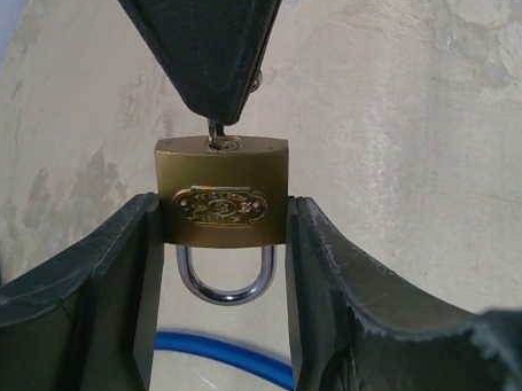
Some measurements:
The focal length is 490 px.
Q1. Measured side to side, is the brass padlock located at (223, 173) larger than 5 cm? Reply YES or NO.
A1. NO

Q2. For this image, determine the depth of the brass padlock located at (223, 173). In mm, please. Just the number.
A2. 132

